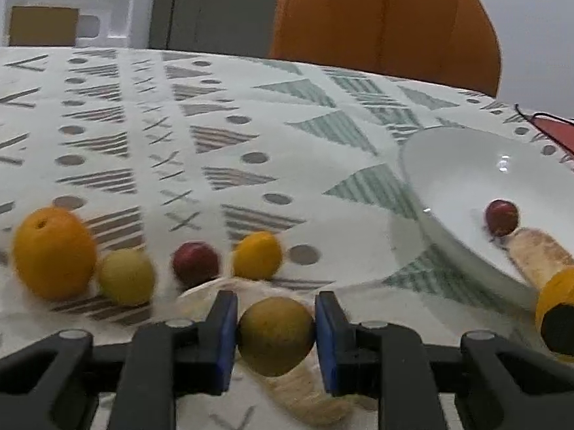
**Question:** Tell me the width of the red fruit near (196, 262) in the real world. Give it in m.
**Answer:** 0.02 metres

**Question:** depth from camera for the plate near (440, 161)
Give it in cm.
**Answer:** 35 centimetres

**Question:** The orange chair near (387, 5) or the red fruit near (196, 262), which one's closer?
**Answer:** the red fruit

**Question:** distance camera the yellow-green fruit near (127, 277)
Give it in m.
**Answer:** 0.21 metres

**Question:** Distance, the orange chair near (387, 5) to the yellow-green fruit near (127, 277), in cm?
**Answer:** 76 centimetres

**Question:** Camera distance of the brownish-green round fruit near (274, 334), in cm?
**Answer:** 13 centimetres

